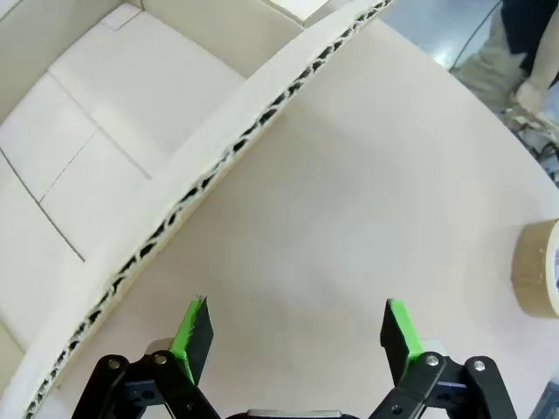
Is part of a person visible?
Yes, at the top right
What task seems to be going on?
Possibly handling or packing a cardboard box
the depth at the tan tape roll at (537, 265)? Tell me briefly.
It's 23.9 centimetres away.
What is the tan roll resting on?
The pale tabletop
